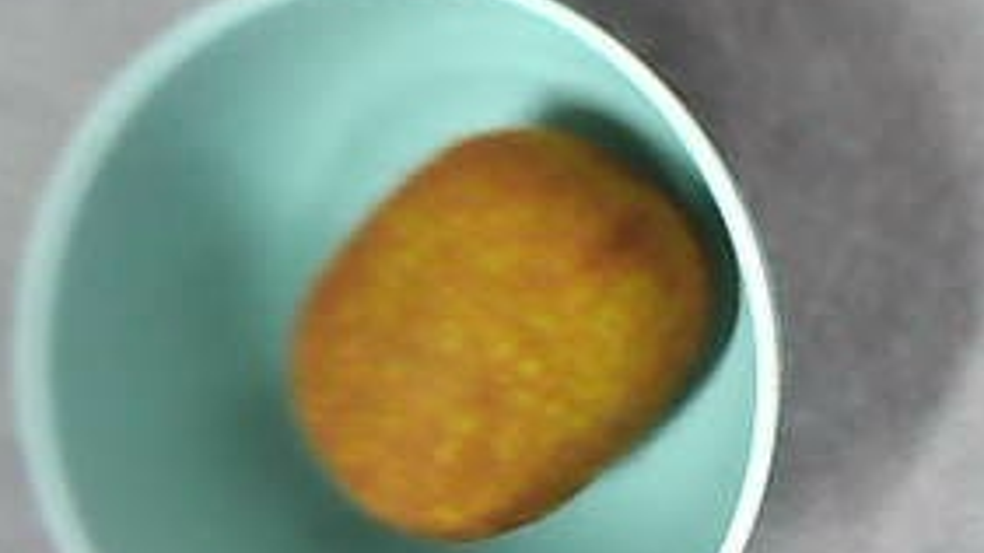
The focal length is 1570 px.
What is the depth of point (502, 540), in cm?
27.3
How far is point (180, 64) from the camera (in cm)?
24.1
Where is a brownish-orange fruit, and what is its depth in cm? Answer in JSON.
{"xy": [513, 320], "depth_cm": 23.5}
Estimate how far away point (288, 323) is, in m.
0.28
